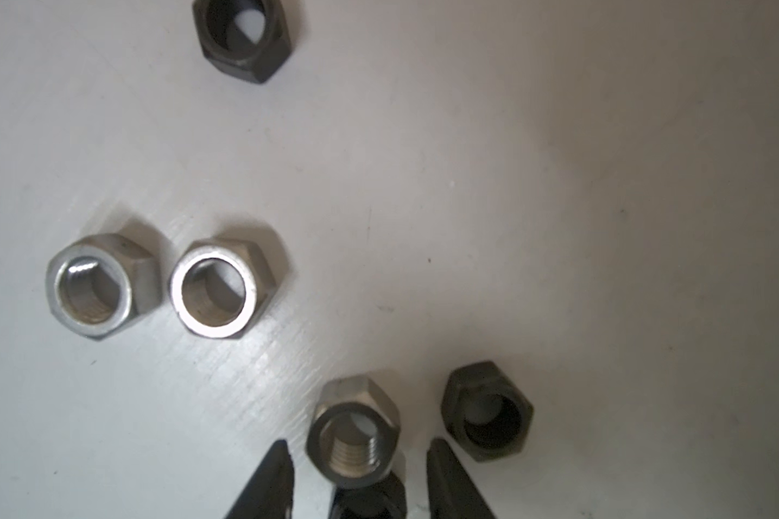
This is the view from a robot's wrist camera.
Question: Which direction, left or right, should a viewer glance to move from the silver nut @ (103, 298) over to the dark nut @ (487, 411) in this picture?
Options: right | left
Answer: right

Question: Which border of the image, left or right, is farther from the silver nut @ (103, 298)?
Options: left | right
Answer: right

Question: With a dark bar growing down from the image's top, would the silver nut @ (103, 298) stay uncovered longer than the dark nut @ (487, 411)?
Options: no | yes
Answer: no

